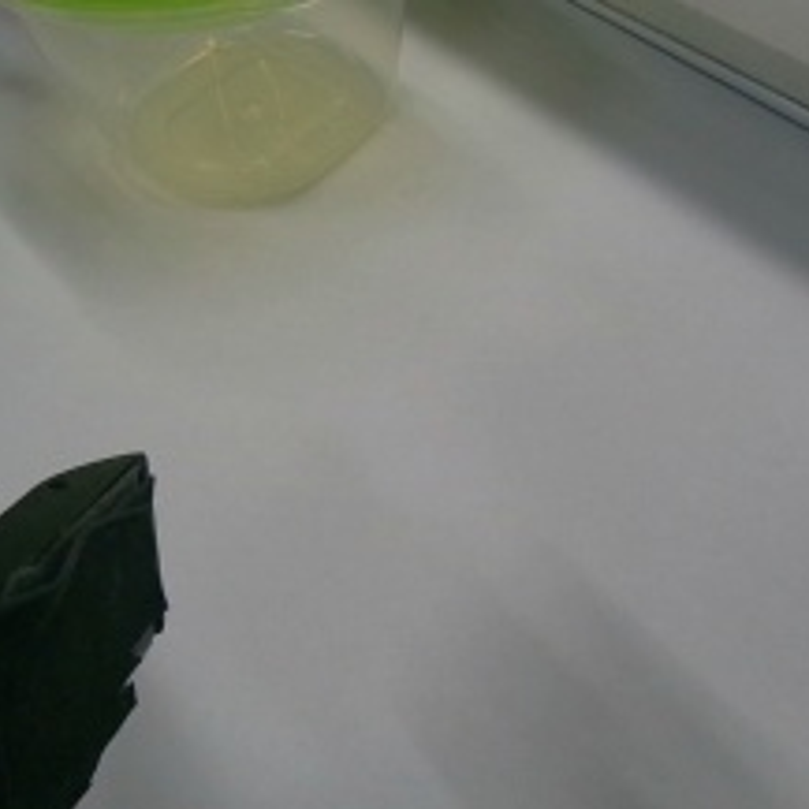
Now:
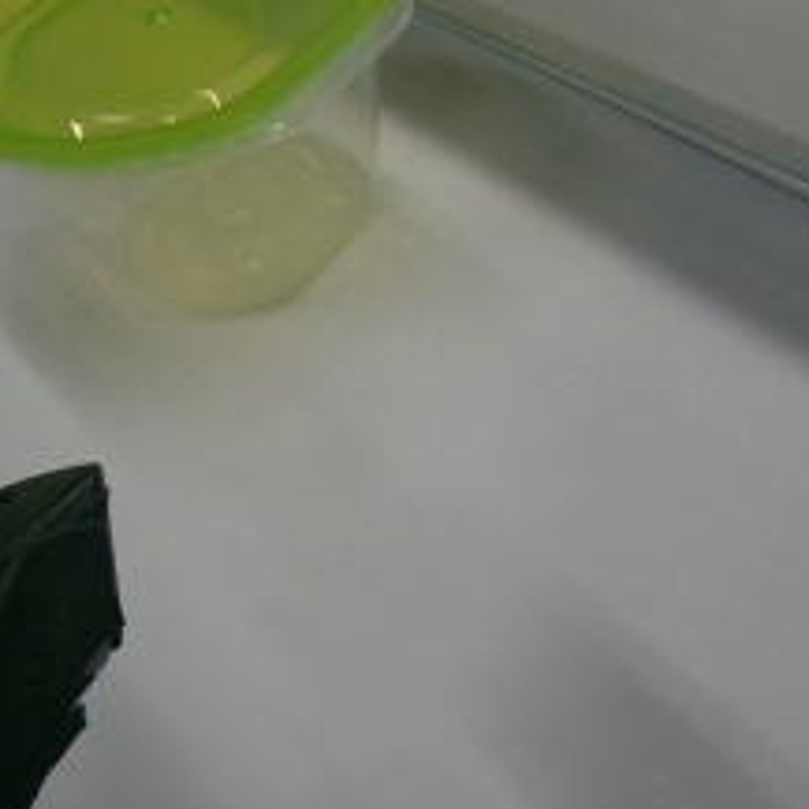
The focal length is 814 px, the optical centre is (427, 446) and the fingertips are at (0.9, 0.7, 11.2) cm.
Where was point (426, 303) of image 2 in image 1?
[439, 210]
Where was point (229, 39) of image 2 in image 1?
out of view
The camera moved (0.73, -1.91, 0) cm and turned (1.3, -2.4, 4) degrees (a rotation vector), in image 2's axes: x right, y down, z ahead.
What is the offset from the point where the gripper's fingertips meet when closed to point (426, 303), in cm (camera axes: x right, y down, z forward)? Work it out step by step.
Match in image 1: (439, 210)
Lens distortion: small
With the camera's turn undone = (439, 210) rotated by (-1.3, 2.4, -4) degrees = (457, 228)
Disparity in y = 228 − 303 = -75 px
Pixels from centre = 228 − 446 = -218 px
Depth = (focal length × move down − pixels from centre × move ahead) ÷ disparity = (814 × (-1.91) − (-218) × 0) ÷ (-75) = (-1554.74 − 0) ÷ (-75) = -1554.74 ÷ (-75) = 20.7 cm
Right of the camera = (x − centre x) × depth ÷ focal length = (426 − 427) × 20.7 ÷ 814 = 0.0 cm
Down from the camera = (y − centre y) × depth ÷ focal length = (303 − 446) × 20.7 ÷ 814 = -3.6 cm
From the fingertips = (right, down, depth) − fingertips = (0.0, -3.6, 20.7) − (0.9, 0.7, 11.2) = (-0.9, -4.3, 9.5) cm
Between the fingers? no
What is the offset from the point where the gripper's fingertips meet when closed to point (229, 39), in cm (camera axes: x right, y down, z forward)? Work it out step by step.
Match in image 1: out of view, so can't triangulate
Depth ≈ 16.8 cm
Right of the camera = (x − centre x) × depth ÷ focal length = (229 − 427) × 16.8 ÷ 814 = -4.1 cm
Down from the camera = (y − centre y) × depth ÷ focal length = (39 − 446) × 16.8 ÷ 814 = -8.4 cm
From the fingertips = (right, down, depth) − fingertips = (-4.1, -8.4, 16.8) − (0.9, 0.7, 11.2) = (-5.0, -9.1, 5.6) cm
Between the fingers? no
